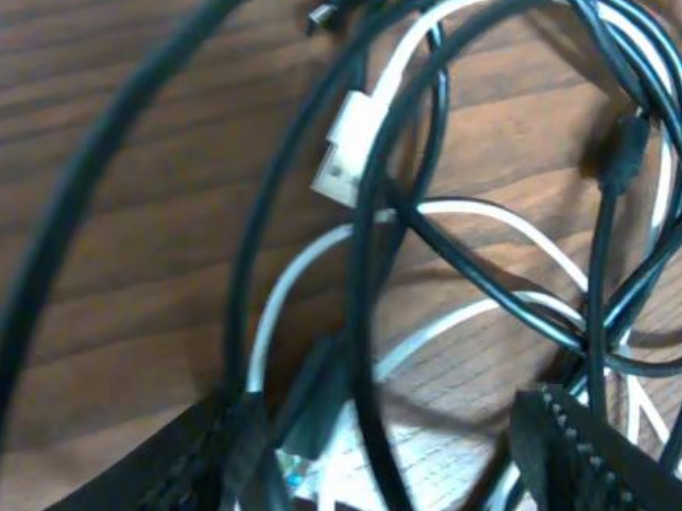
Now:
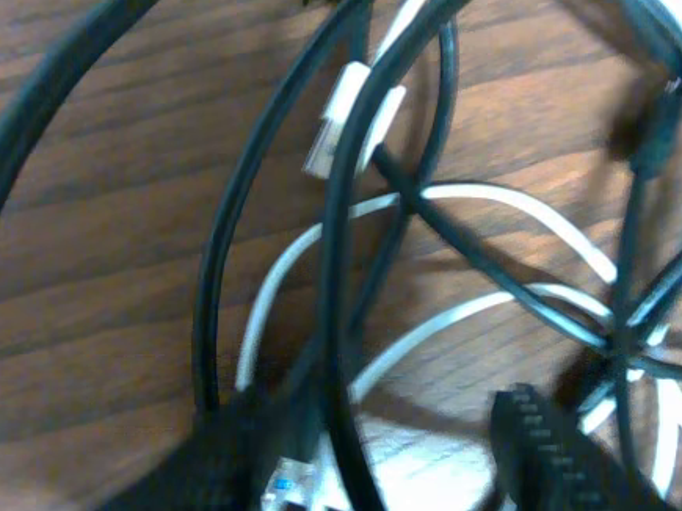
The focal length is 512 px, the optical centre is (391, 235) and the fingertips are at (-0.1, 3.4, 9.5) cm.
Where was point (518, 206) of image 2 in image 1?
[502, 219]
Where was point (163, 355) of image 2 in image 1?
[174, 363]
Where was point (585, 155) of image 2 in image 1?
[560, 174]
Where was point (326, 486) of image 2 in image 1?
[332, 481]
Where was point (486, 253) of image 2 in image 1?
[475, 263]
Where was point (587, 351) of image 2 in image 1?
[563, 352]
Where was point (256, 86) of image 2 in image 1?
[259, 109]
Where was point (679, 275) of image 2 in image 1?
[643, 281]
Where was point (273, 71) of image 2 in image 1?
[275, 95]
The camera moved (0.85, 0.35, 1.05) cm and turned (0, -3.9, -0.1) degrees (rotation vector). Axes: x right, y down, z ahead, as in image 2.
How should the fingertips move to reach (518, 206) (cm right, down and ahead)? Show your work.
In image 1: (502, 219)
Lens distortion: small
Corrected for the turn = (502, 219) rotated by (0, 3.9, 0.1) degrees = (539, 219)
Parallax in x = 539 − 518 = 21 px
Pixels from centre = 539 − 391 = 148 px
Depth = (focal length × move right − pixels from centre × move ahead) / parallax = (512 × 0.85 − 148 × 1.05) / 21 = (435.2 − 155.4) / 21 = 279.8 / 21 = 13.3 cm
Right of the camera = (x − centre x) × depth / focal length = (518 − 391) × 13.3 / 512 = 3.3 cm
Down from the camera = (y − centre y) × depth / focal length = (206 − 235) × 13.3 / 512 = -0.8 cm
From the fingertips = (right, down, depth) − fingertips = (3.3, -0.8, 13.3) − (-0.1, 3.4, 9.5) = (3.4, -4.2, 3.8) cm
Between the fingers? no
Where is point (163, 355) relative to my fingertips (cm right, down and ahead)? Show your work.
In image 1: (174, 363)
Lens distortion: small
Corrected for the turn = (174, 363) rotated by (0, 3.9, 0.1) degrees = (214, 359)
Parallax in x = 214 − 163 = 51 px
Pixels from centre = 214 − 391 = -177 px
Depth = (focal length × move right − pixels from centre × move ahead) / parallax = (512 × 0.85 − (-177) × 1.05) / 51 = (435.2 − (-185.85)) / 51 = 621.05 / 51 = 12.2 cm
Right of the camera = (x − centre x) × depth / focal length = (163 − 391) × 12.2 / 512 = -5.4 cm
Down from the camera = (y − centre y) × depth / focal length = (355 − 235) × 12.2 / 512 = 2.9 cm
From the fingertips = (right, down, depth) − fingertips = (-5.4, 2.9, 12.2) − (-0.1, 3.4, 9.5) = (-5.3, -0.5, 2.7) cm
Between the fingers? no
